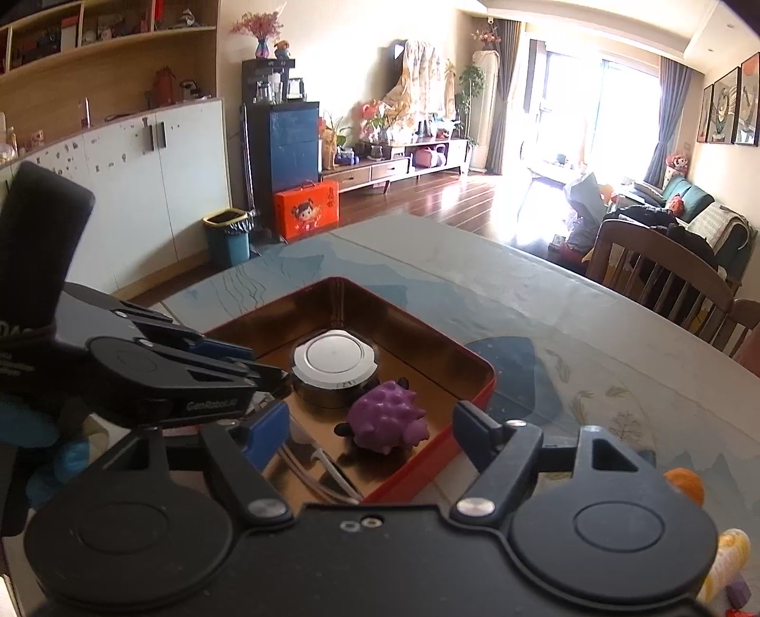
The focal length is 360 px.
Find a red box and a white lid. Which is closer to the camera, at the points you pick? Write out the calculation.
Red box: at (307, 209), depth ≈ 229.0 cm
White lid: at (333, 360), depth ≈ 29.1 cm
Comparison: 29.1 < 229.0
Closer to the camera: white lid
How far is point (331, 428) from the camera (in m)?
0.27
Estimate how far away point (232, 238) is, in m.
1.83
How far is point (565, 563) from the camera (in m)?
0.04
